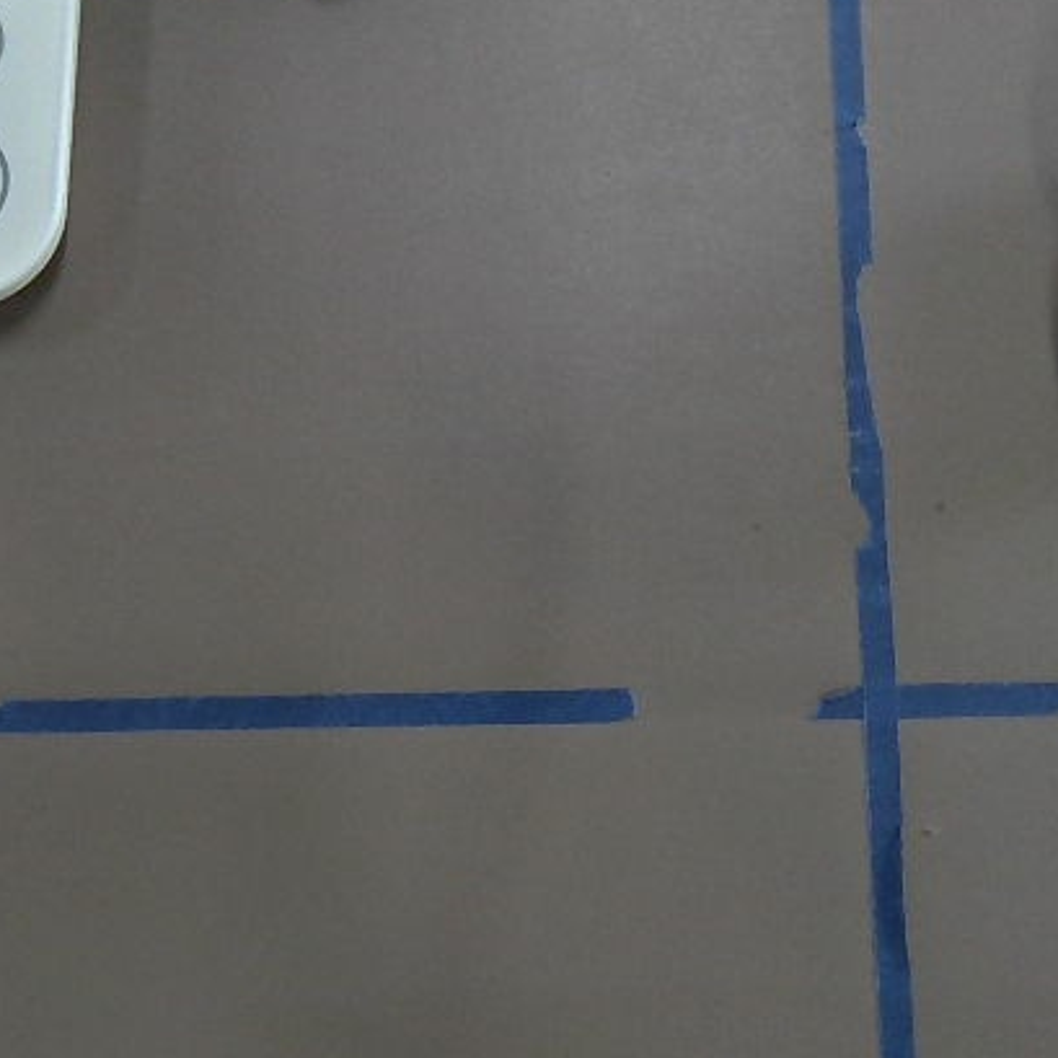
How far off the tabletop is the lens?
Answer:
It's 13.9in up.
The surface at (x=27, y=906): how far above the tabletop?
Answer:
Its height is 0.0in.
